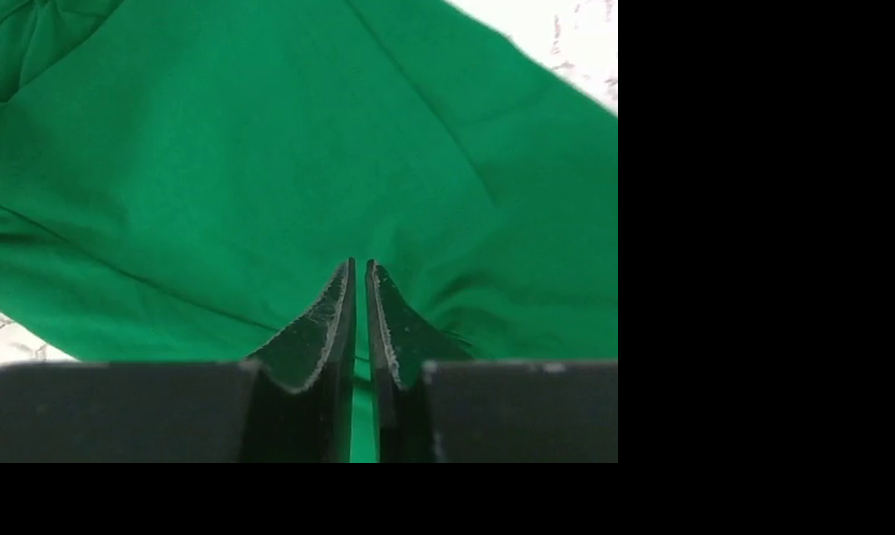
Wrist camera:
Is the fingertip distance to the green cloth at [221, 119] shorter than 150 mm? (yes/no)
Yes
